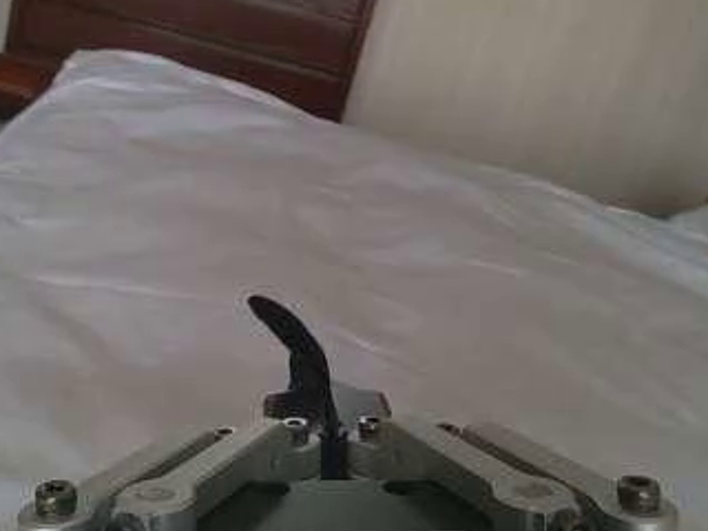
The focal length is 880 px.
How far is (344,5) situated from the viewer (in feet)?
9.122

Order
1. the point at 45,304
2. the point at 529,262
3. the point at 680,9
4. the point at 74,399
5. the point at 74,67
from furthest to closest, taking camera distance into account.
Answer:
1. the point at 680,9
2. the point at 74,67
3. the point at 529,262
4. the point at 45,304
5. the point at 74,399

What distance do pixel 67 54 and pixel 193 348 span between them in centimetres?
246.2

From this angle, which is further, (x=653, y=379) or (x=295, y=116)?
(x=295, y=116)

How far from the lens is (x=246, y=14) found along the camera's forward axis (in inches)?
108.80

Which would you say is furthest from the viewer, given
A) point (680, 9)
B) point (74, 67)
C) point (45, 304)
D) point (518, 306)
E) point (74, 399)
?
point (680, 9)

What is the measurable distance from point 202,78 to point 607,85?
2.427m

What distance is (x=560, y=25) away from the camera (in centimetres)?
332.2

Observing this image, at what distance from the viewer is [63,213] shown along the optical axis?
2.468ft

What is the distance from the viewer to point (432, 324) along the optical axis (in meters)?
0.755

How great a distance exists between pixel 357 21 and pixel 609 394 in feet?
7.440

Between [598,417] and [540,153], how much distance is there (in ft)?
9.567

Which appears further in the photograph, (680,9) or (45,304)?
(680,9)

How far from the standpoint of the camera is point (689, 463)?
66.5 centimetres

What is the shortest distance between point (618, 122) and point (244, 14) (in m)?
1.570

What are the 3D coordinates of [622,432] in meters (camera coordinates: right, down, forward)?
(0.197, 0.122, 0.676)

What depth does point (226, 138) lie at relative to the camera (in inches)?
43.78

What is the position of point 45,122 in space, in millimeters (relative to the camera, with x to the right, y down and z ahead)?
(-361, -167, 988)

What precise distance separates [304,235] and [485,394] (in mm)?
262

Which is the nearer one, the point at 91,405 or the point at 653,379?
the point at 91,405

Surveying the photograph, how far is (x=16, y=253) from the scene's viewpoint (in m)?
0.657

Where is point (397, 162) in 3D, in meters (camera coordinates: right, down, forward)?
(0.060, -0.148, 1.251)

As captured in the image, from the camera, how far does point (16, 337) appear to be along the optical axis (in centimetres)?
54.1
